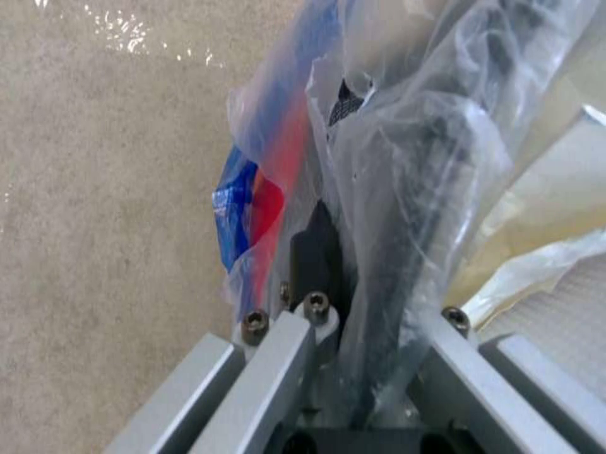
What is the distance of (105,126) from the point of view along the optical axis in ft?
1.288

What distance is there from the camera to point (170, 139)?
1.343ft

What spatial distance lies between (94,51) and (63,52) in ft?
0.116

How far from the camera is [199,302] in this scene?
0.397 metres

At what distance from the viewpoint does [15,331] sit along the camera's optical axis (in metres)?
0.344

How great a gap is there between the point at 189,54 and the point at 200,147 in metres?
0.103

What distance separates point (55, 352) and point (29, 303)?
0.052 metres

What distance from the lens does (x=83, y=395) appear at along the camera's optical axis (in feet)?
1.153

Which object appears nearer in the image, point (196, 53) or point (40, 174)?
point (40, 174)

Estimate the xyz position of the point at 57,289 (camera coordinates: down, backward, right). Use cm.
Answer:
(5.5, -35.9, -28.9)

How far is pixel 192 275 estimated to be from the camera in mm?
397

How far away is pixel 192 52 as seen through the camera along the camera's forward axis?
1.410ft

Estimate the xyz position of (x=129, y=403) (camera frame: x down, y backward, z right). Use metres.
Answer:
(0.158, -0.361, -0.205)

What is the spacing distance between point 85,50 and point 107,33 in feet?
0.107

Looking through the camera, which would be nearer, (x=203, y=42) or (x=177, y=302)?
(x=177, y=302)

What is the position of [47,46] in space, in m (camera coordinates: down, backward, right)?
(-0.172, -0.389, -0.325)

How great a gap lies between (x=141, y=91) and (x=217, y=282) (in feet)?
0.710

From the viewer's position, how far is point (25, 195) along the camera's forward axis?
36.3 centimetres

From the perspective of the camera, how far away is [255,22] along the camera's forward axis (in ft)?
1.494

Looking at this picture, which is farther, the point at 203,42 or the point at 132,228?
the point at 203,42

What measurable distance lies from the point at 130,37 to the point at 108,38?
1.07 inches
